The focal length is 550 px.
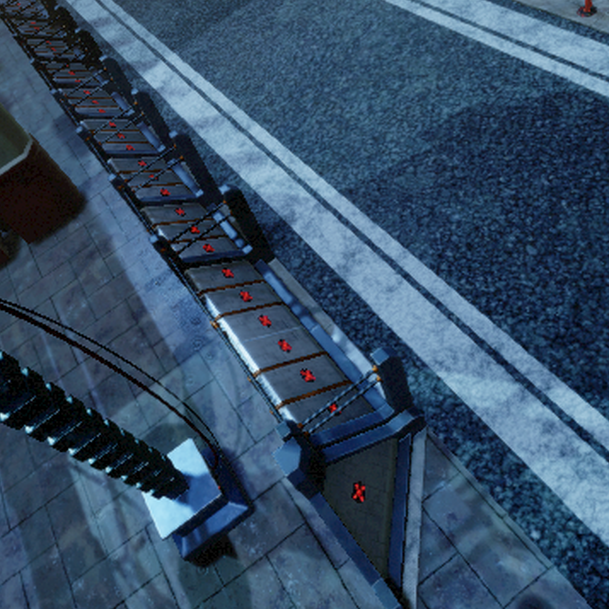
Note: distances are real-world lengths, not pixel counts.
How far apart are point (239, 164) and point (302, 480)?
4684 millimetres

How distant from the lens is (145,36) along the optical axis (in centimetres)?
961

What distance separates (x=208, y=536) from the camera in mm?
4666

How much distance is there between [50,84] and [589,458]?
7.78 m

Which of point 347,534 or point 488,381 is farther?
point 488,381

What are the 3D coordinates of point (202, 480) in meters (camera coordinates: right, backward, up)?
(-0.85, -4.47, -1.41)

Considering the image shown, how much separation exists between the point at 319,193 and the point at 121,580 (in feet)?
14.7

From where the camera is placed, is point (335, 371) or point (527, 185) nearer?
point (335, 371)

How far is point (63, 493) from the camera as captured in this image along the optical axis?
5368 mm

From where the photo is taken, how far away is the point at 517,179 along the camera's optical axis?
5.91m

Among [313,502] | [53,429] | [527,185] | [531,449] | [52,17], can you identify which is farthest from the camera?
[52,17]

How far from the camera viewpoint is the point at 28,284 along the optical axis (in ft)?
23.1

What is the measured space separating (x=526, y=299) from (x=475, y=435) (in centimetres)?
137

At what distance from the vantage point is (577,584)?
4104 millimetres

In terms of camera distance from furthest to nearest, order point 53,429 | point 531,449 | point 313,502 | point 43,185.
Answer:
point 43,185, point 531,449, point 313,502, point 53,429

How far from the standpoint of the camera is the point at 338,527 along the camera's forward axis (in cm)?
399

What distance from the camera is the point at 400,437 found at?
4.64 meters

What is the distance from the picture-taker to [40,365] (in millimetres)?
6273

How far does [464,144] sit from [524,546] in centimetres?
414

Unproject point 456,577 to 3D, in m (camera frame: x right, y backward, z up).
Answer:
(1.08, -4.28, -1.98)

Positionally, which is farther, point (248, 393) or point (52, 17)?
point (52, 17)

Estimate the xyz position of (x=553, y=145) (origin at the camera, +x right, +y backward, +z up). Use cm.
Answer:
(262, -601, 171)

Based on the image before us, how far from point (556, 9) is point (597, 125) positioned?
2.12 metres
